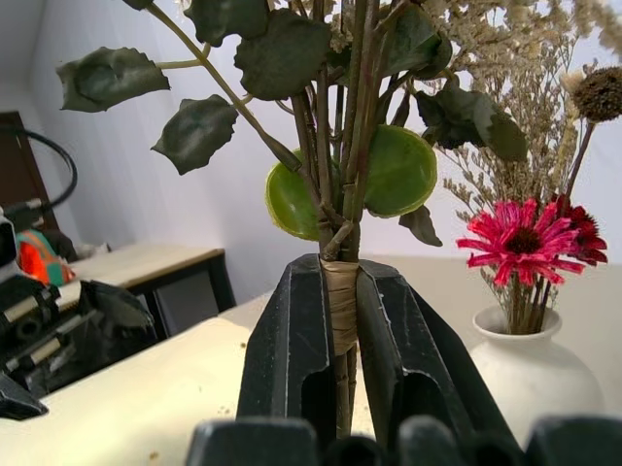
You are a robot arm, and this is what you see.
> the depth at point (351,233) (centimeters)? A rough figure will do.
10 cm
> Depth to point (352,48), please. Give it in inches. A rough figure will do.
4 in
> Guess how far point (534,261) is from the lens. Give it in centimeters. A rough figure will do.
20 cm
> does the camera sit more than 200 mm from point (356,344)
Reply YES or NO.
NO
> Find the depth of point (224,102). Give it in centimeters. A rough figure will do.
11 cm
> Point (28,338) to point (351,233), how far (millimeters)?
245 mm
